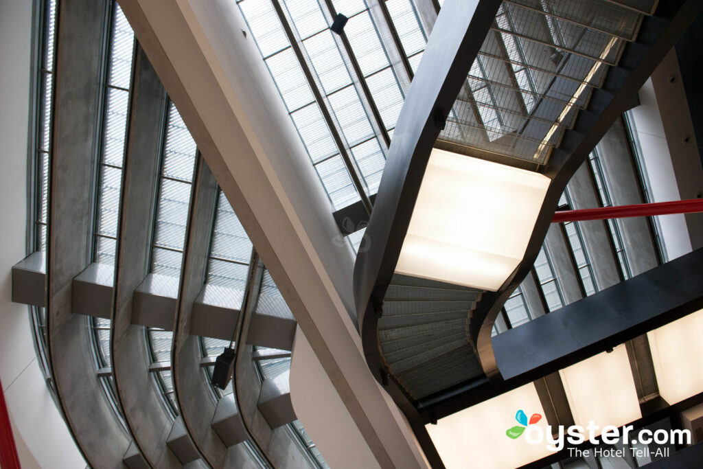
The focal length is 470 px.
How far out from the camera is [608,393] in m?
7.00

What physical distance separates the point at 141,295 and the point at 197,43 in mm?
5602

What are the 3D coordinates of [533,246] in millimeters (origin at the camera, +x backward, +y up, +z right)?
(-4180, -104, 1614)

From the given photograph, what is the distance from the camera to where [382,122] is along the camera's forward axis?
689 cm

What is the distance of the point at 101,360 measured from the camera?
1099 cm

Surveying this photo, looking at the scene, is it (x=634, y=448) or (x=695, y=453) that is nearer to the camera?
(x=695, y=453)

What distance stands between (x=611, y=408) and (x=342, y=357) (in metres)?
4.25

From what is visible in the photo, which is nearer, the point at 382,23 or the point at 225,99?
the point at 225,99

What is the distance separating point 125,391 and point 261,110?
709 cm

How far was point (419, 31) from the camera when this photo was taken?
22.6 ft

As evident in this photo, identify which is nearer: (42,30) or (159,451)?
(42,30)

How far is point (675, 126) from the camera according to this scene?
23.3 ft

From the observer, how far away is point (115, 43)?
6.74 m

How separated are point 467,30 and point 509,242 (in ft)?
7.02

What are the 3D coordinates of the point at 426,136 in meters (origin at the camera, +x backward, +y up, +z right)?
(-3.17, 0.66, 0.51)

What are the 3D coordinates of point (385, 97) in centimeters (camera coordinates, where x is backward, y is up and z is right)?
(-721, 211, 52)

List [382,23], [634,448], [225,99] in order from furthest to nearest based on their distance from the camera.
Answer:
[634,448]
[382,23]
[225,99]

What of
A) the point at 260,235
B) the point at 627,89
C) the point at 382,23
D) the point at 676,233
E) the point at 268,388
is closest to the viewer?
the point at 627,89

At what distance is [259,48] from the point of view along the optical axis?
22.2 ft

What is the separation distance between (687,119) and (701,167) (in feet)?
2.72

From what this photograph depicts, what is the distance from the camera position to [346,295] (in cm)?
641

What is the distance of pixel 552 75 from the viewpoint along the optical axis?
3.32 m

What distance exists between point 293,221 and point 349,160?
224 cm
